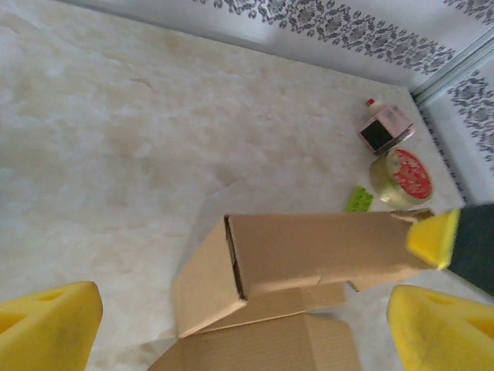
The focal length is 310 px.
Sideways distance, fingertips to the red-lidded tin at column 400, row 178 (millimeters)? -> 241 mm right
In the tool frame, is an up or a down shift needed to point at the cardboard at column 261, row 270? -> down
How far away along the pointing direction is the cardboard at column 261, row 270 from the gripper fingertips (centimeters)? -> 6.7 cm
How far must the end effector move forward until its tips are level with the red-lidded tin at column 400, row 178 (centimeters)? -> 35.8 cm
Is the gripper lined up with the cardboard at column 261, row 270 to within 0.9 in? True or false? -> false
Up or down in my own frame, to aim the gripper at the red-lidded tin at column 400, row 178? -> down
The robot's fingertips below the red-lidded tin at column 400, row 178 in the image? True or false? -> true
